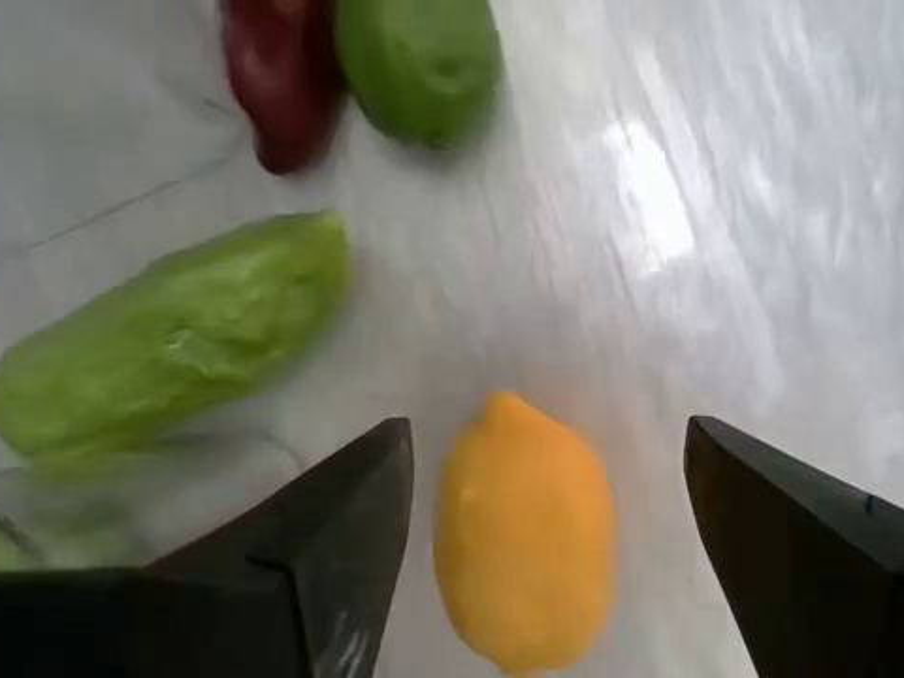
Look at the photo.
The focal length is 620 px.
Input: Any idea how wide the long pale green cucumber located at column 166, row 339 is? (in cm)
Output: My estimate is 4.3 cm.
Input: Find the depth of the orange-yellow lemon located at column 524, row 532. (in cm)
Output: That's 14.8 cm.
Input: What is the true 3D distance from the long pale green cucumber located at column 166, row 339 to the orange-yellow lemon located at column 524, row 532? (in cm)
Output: roughly 11.0 cm
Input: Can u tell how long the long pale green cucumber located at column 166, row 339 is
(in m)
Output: Best guess, 0.114 m.
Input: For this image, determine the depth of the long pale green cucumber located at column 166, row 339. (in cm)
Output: Roughly 16.9 cm.
